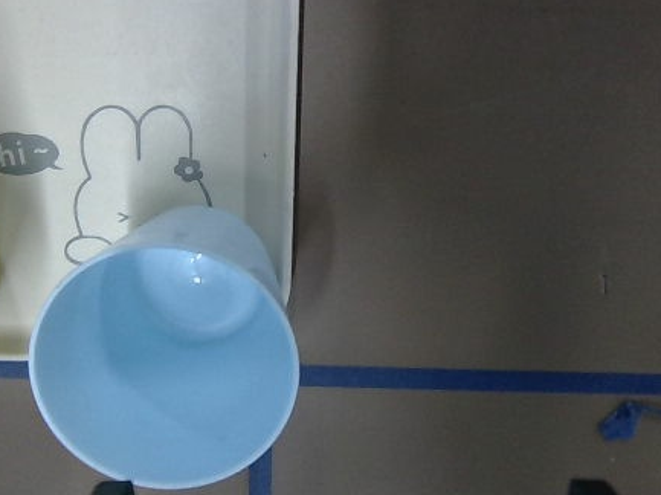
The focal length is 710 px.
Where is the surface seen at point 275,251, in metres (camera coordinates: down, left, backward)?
(0.001, 0.021, -0.274)

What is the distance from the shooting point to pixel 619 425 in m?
0.31

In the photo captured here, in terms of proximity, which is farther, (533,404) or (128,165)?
(533,404)

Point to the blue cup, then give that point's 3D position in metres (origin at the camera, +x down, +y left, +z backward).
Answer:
(165, 359), at (0.041, 0.061, -0.260)

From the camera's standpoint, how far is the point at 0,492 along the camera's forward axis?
0.30 metres

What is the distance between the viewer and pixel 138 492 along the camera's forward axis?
30.9 centimetres

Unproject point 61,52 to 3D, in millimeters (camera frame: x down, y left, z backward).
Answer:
(-70, 97, -251)

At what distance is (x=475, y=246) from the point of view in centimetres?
28.4

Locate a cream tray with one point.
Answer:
[193, 25]

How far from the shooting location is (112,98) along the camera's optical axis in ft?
0.84

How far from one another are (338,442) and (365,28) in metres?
0.17

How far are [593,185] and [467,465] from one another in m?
0.13

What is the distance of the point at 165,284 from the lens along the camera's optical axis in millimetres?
274

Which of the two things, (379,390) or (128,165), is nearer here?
(128,165)

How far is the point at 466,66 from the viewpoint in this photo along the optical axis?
26.2cm

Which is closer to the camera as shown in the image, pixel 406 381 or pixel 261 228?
pixel 261 228

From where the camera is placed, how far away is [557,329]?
0.973ft

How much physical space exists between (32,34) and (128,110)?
4.2cm

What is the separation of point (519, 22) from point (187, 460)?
18.9cm
